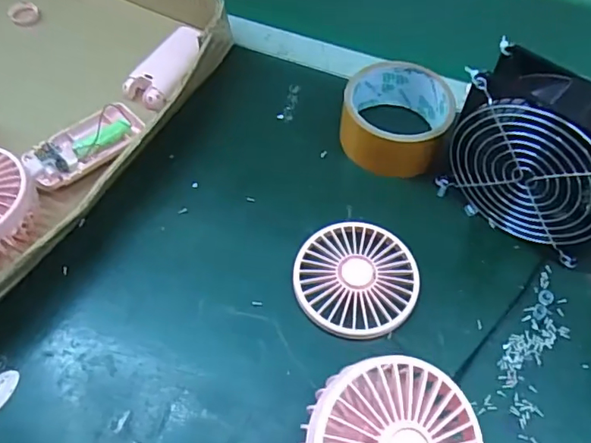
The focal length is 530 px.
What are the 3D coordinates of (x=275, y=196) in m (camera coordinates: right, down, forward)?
(-0.016, -0.020, 0.421)

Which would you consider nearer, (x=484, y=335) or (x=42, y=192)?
(x=484, y=335)

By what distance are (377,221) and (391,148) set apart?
0.200 ft

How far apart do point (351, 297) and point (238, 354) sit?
0.086m

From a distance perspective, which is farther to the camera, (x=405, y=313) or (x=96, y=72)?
(x=96, y=72)

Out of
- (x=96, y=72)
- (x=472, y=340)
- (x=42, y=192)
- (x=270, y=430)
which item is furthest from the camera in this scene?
(x=96, y=72)

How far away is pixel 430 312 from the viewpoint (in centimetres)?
37.1

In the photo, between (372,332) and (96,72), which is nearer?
(372,332)

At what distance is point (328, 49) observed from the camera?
1.670 ft

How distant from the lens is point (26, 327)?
0.364 m

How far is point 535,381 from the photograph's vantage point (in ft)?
1.128

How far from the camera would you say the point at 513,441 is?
12.80 inches

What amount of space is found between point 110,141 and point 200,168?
77 millimetres

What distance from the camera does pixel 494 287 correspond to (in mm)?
383

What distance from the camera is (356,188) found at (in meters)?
0.429

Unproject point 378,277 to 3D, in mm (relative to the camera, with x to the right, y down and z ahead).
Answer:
(59, 39, 372)

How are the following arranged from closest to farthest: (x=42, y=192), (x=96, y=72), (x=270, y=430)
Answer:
(x=270, y=430)
(x=42, y=192)
(x=96, y=72)

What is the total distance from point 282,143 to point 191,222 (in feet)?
0.351

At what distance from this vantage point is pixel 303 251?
38.5 centimetres

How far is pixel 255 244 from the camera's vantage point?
395 mm

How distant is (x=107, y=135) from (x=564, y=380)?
0.385 meters

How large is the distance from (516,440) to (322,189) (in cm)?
22.3

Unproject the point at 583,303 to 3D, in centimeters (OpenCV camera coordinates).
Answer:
(20.3, 5.8, 37.2)
